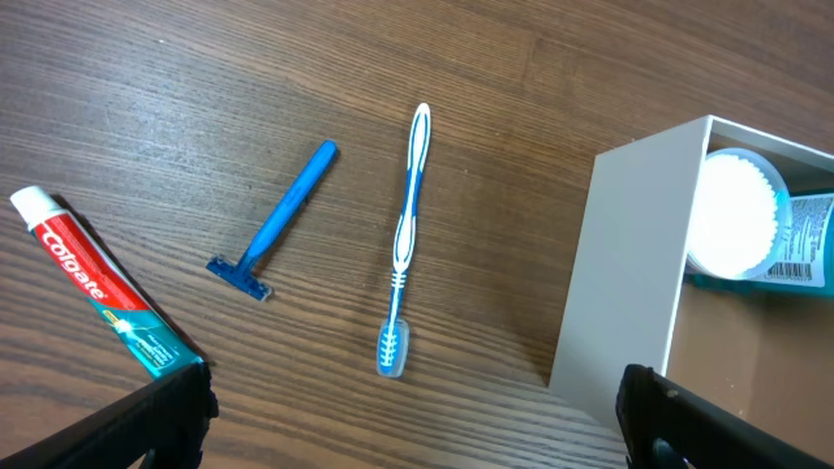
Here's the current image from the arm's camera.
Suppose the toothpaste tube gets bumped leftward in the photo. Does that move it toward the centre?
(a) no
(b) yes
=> a
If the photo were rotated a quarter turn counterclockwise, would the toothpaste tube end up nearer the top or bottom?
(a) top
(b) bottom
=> b
